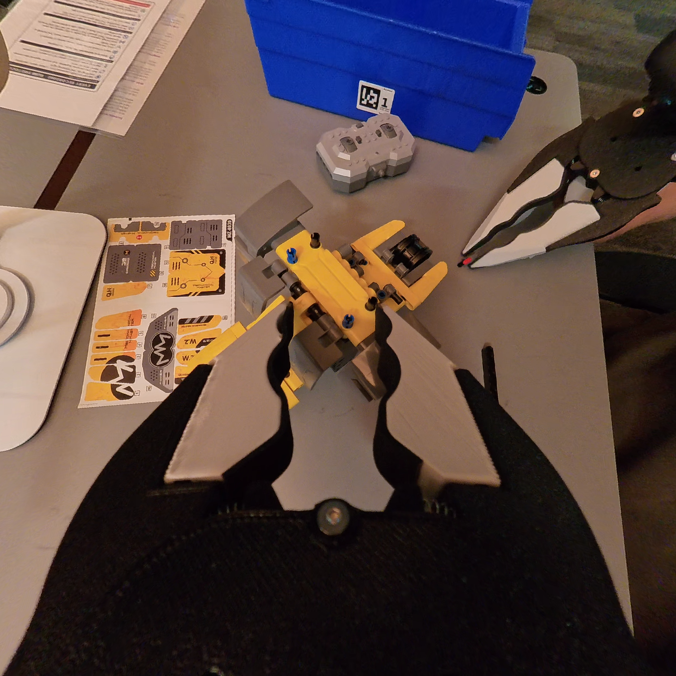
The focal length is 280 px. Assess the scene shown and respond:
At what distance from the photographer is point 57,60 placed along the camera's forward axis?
34.8 cm

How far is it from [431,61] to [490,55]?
52mm

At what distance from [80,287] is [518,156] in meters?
0.509

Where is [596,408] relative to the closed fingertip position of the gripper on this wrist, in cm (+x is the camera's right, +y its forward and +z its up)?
(24.6, 11.7, -8.2)

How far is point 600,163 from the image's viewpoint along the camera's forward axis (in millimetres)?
227

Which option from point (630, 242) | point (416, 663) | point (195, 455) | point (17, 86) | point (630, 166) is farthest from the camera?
point (630, 242)

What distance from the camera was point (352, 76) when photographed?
306mm

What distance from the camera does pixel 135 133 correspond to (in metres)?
0.326

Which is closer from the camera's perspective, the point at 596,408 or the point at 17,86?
the point at 596,408

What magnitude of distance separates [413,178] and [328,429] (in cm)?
29.8

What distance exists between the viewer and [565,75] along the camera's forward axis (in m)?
0.401

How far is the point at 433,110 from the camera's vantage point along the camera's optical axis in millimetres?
315

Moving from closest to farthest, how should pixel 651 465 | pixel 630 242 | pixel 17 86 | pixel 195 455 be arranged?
pixel 195 455 < pixel 651 465 < pixel 17 86 < pixel 630 242

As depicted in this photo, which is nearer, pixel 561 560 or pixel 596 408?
pixel 561 560

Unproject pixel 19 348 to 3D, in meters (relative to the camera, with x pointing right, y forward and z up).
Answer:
(-0.280, 0.249, -0.009)

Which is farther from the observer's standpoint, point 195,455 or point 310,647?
point 195,455

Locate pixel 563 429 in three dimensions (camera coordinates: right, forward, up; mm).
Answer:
(209, 263, -85)

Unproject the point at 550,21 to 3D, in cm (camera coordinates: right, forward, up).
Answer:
(122.7, 164.0, 183.1)

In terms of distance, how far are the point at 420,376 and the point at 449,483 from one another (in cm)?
3.5

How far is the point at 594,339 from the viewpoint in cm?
29.0

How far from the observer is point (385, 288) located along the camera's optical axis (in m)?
0.196

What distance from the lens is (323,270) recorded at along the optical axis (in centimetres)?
15.7

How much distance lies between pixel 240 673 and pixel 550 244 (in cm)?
32.1

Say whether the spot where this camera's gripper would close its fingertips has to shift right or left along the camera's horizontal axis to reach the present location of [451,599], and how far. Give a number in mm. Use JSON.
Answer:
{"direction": "right", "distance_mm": 17}

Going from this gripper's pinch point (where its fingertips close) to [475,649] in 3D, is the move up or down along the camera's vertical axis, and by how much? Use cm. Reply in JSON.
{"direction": "down", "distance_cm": 5.7}

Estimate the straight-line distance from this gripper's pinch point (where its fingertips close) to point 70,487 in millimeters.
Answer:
261

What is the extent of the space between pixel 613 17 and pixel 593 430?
2.820 metres
